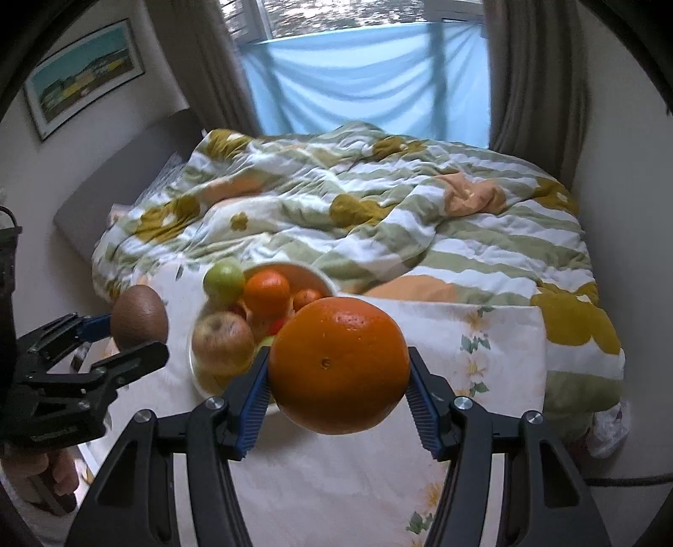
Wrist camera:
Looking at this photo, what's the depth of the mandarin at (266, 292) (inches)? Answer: approx. 11.5 inches
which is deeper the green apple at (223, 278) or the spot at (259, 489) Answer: the green apple at (223, 278)
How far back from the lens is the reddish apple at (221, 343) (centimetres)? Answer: approx. 23.5 centimetres
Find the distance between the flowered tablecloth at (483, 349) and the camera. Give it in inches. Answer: approx. 9.7 inches
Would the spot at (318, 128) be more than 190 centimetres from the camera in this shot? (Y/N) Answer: N
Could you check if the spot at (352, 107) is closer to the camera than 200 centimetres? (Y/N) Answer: Y
